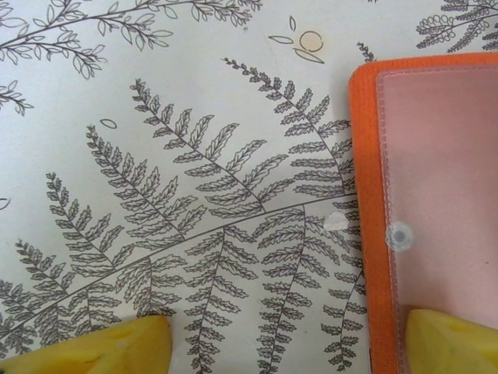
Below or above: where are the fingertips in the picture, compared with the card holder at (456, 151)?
Below.
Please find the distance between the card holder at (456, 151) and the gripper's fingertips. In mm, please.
71 millimeters.
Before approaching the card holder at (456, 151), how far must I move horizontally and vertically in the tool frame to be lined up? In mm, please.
Right 50 millimeters and up 42 millimeters.
